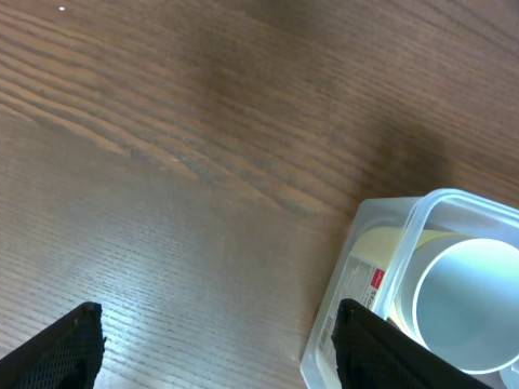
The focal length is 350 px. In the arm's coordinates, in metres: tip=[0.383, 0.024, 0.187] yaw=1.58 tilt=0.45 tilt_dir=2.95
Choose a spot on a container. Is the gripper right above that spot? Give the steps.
Container: at (397, 223)
Spot straight below the gripper: (188, 231)
Gap right in the picture ≈ 0.132 m
Gap up in the picture ≈ 0.014 m
Picture right, in the arm's axes = (cos(yaw), sin(yaw)) = (cos(1.58), sin(1.58)) = (-0.009, 1.000)
Picture up, in the arm's axes = (-sin(yaw), cos(yaw)) = (-1.000, -0.009)
Move = gap right * picture right + gap up * picture up = 0.132 * (-0.009, 1.000) + 0.014 * (-1.000, -0.009) = (-0.015, 0.132) m
Target = tip + move = (0.383, 0.024) + (-0.015, 0.132) = (0.368, 0.156) m
Distance to move = sqrt((-0.015)^2 + 0.132^2) = 0.133 m
Lined up (within 0.02 m)? 0.133 >= 0.02, so no
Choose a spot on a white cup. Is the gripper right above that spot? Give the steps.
White cup: at (469, 302)
Spot straight below the gripper: (188, 231)
Gap right in the picture ≈ 0.186 m
Gap up in the picture ≈ -0.040 m
Picture right, in the arm's axes = (cos(yaw), sin(yaw)) = (cos(1.58), sin(1.58)) = (-0.009, 1.000)
Picture up, in the arm's axes = (-sin(yaw), cos(yaw)) = (-1.000, -0.009)
Move = gap right * picture right + gap up * picture up = 0.186 * (-0.009, 1.000) + (-0.040) * (-1.000, -0.009) = (0.038, 0.186) m
Target = tip + move = (0.383, 0.024) + (0.038, 0.186) = (0.421, 0.210) m
Distance to move = sqrt(0.038^2 + 0.186^2) = 0.190 m
Lined up (within 0.02 m)? 0.190 >= 0.02, so no
